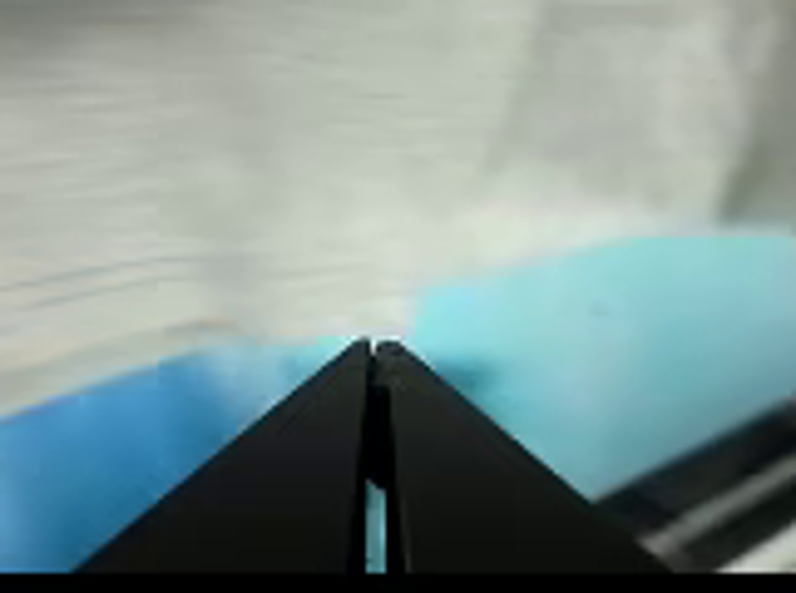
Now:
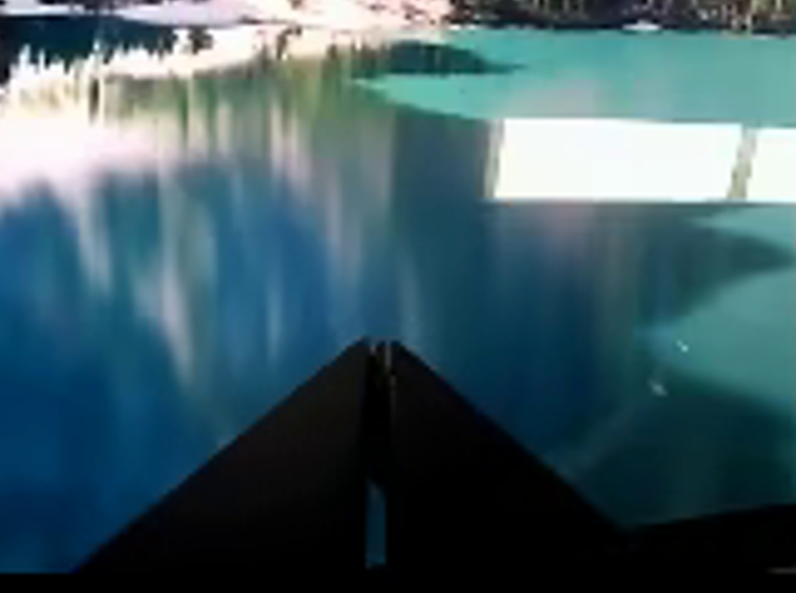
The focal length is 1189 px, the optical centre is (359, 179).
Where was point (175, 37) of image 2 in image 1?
out of view
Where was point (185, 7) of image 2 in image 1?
out of view
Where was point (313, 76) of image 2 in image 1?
out of view
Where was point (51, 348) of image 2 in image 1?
out of view
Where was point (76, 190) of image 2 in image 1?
out of view
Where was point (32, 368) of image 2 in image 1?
out of view
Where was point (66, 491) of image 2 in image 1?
out of view
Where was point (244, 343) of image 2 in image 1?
out of view
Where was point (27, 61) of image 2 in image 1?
out of view
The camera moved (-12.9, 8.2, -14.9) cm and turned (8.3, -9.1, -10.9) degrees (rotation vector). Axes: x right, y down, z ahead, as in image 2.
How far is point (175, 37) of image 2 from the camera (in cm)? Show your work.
In image 1: out of view, so can't triangulate
Estimated depth ≈ 46.0 cm
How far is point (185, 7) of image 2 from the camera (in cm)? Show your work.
In image 1: out of view, so can't triangulate
Estimated depth ≈ 45.8 cm
